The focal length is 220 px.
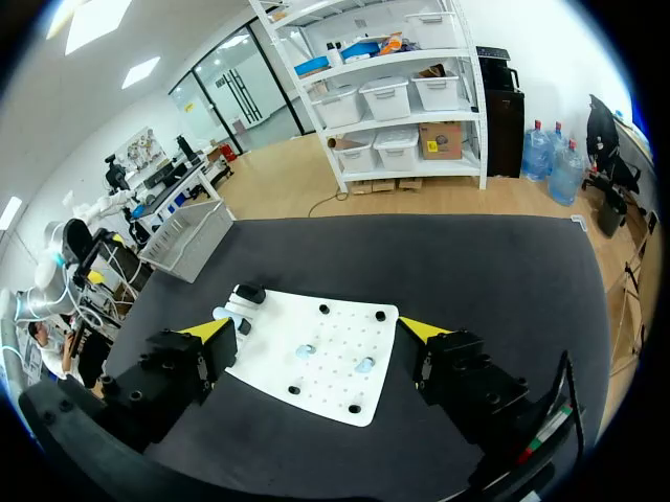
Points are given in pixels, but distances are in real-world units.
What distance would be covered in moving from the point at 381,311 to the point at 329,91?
1659 mm

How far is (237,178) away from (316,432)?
140.24 inches

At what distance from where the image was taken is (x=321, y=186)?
2.07m

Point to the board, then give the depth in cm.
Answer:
[335, 335], 27.2 cm

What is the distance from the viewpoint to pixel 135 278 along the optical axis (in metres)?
1.44

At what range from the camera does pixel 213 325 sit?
91mm

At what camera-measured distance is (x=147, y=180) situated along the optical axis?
1.64 m

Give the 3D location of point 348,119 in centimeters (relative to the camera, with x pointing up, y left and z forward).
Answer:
(83.3, -17.4, 130.8)

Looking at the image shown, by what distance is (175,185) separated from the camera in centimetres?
164.3

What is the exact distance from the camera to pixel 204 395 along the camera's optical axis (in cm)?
6.4

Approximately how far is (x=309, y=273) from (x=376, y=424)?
0.26 meters

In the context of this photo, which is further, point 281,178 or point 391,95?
point 281,178

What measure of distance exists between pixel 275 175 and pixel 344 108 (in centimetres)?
161.2

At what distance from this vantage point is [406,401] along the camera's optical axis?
186mm

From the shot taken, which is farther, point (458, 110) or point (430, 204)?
point (430, 204)

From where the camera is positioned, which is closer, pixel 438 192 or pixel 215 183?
pixel 438 192

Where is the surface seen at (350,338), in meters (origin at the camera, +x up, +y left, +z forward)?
(-0.119, -0.036, 0.262)

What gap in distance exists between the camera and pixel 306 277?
36.7cm
